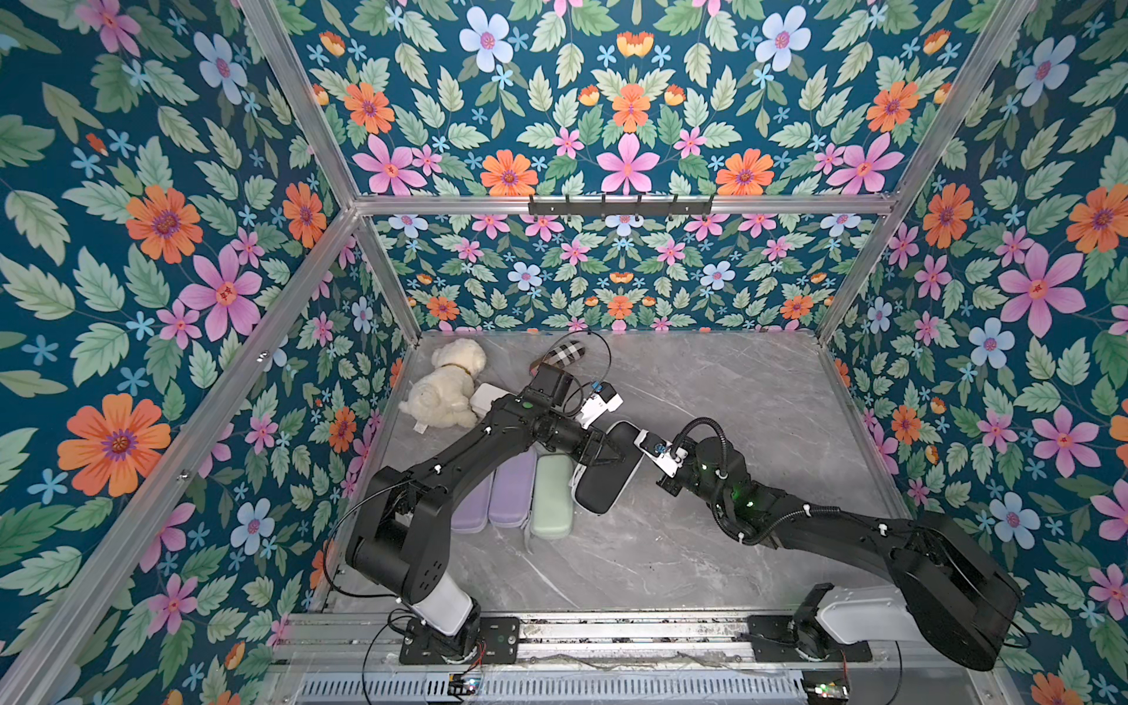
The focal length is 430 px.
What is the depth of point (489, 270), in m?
1.107
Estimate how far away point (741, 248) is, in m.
1.066
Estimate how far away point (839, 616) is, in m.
0.603
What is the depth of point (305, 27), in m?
0.722
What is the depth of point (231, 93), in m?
0.663
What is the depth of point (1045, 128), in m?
0.657
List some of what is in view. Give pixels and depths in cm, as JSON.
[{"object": "mint green zippered case", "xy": [552, 515], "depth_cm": 86.5}, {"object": "aluminium front rail", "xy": [311, 640], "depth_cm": 76.7}, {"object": "black hook rail", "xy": [568, 210], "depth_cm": 94.1}, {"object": "white plush dog toy", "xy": [444, 395], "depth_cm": 98.9}]
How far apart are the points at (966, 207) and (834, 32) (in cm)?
39.8
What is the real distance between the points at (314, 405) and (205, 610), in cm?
37.2
